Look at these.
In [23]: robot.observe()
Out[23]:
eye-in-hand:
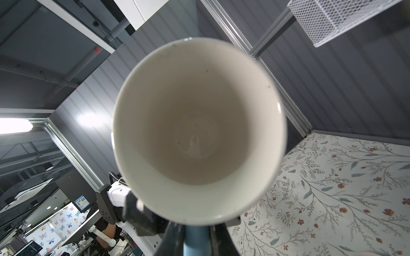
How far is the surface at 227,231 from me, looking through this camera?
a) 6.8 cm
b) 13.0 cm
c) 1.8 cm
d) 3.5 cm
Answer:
a)
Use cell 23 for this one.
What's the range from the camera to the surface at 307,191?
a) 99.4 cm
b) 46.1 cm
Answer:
b)
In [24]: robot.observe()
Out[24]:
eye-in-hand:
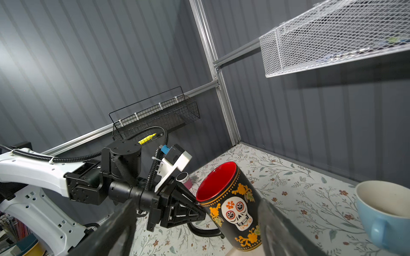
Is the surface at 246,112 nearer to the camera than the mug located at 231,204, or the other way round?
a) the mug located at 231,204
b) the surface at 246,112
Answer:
a)
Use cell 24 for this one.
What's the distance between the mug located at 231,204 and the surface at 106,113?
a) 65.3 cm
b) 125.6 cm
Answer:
a)
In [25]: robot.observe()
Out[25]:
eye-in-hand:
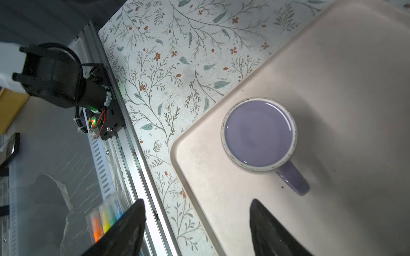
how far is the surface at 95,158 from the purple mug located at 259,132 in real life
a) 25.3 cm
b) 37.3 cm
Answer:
b)
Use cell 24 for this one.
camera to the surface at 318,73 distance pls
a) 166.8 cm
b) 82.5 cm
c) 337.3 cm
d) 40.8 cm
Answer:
d)
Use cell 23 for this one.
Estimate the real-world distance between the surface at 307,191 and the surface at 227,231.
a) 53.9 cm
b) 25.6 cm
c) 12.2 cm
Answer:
a)
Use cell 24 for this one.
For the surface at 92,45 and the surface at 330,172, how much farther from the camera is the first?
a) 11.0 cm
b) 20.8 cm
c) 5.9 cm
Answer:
a)
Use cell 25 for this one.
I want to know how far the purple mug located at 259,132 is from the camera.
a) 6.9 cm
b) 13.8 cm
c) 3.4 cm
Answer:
b)
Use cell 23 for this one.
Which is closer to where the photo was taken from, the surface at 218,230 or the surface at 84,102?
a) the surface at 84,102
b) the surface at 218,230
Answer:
b)
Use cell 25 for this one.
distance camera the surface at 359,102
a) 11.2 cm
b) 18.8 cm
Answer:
b)
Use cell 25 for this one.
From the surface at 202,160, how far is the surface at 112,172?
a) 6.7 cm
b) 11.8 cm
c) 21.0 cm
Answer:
c)
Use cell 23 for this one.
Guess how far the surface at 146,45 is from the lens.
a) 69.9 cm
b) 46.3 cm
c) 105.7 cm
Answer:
a)
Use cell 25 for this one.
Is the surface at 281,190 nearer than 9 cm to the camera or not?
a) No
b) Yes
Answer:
a)
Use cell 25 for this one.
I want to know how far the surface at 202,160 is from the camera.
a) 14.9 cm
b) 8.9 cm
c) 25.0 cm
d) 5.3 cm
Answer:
c)
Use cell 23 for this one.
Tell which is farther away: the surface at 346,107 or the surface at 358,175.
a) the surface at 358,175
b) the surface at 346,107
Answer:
b)
